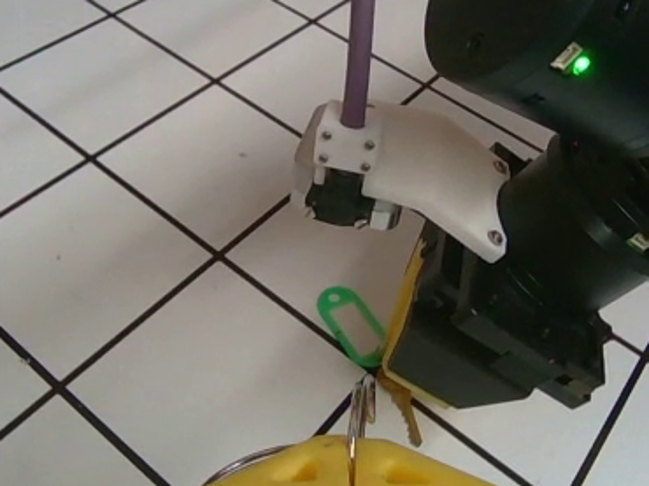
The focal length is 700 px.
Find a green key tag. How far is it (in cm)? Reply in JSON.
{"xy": [337, 300], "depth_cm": 35.0}
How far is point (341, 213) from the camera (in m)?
0.236
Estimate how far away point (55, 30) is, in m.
0.462
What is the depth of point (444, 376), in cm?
26.8
